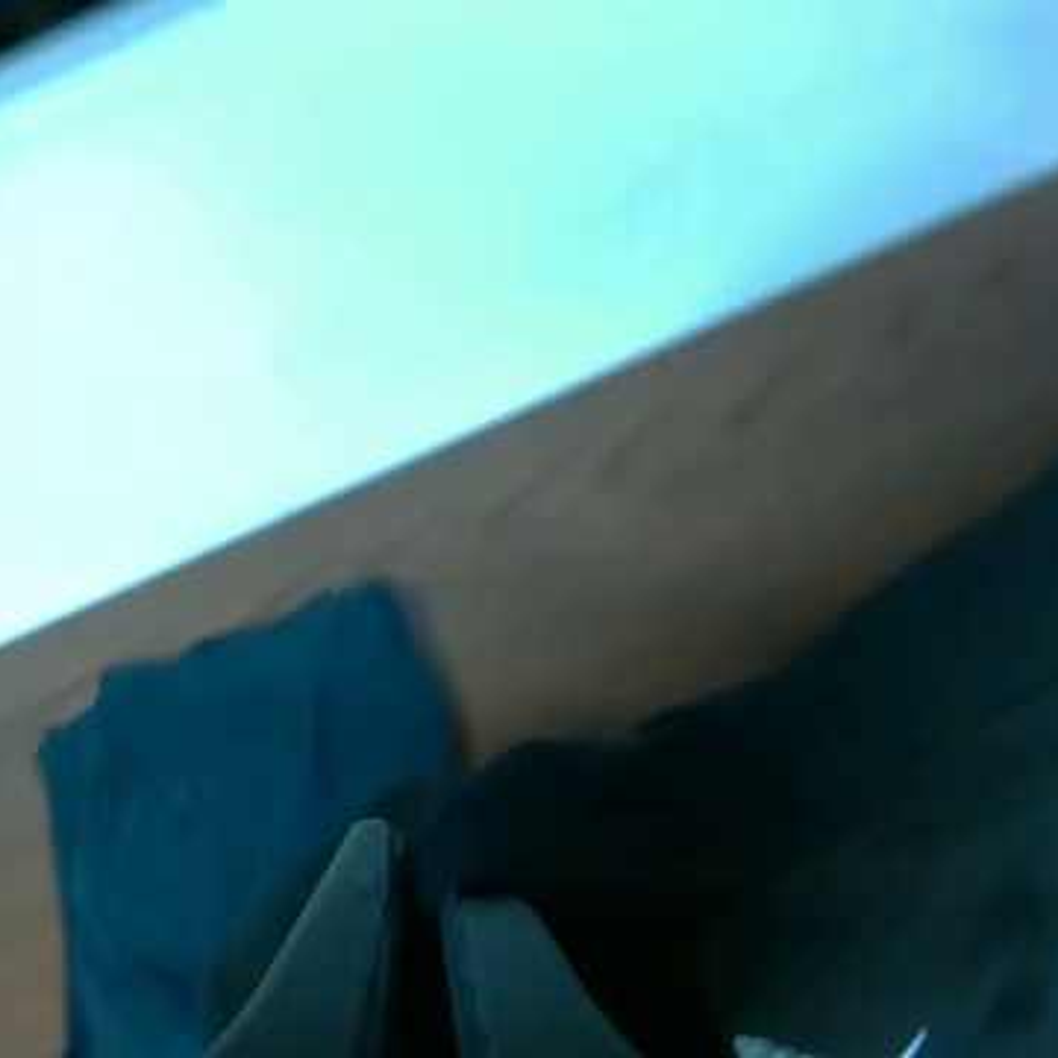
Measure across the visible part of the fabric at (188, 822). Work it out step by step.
Actual size: about 27.6 cm
Endpoints: (69, 954), (392, 597)
Size in the image = sqrt((392 - 69)^2 + (954 - 597)^2) = 481 px
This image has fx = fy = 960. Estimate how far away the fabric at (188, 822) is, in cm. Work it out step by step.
Depth = focal length * actual size / size in the image = 960 * 27.6 / 481 = 55.1 cm
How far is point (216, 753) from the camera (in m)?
0.556
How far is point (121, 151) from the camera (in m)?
0.571
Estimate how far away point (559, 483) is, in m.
0.722
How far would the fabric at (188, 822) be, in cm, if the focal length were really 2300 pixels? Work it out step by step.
Depth = focal length * actual size / size in the image = 2300 * 27.6 / 481 = 132.0 cm
